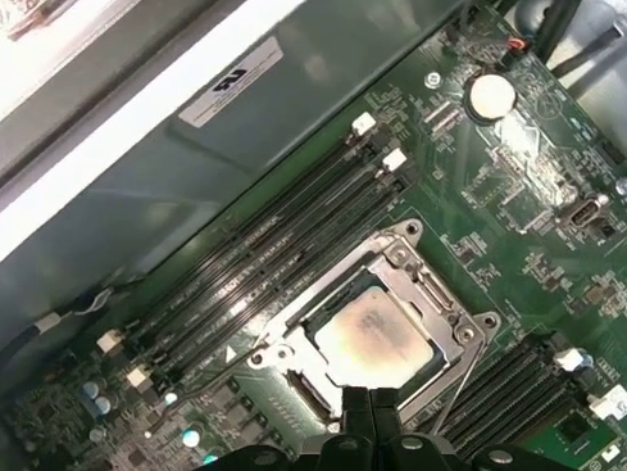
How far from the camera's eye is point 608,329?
0.23m

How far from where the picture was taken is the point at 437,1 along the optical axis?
0.20 m

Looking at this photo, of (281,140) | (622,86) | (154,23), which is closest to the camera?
(154,23)

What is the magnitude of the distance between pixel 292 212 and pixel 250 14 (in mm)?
149

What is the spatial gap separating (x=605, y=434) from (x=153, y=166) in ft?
0.65

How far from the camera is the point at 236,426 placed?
0.24m

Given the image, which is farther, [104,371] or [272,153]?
[104,371]

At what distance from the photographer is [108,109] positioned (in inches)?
3.55

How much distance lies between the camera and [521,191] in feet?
0.75

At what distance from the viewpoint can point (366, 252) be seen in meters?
0.23

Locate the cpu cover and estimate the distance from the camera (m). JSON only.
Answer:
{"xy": [426, 279], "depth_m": 0.227}

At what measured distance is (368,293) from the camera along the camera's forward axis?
0.23m

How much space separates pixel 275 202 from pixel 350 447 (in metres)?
0.14

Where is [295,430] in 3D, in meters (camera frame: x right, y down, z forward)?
(-0.008, 0.090, 0.240)

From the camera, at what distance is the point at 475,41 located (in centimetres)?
22.9

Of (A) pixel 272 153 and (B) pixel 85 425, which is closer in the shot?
(A) pixel 272 153

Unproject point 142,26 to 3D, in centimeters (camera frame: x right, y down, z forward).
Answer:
(-3.0, -3.6, 8.8)

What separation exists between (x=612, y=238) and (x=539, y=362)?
0.07m
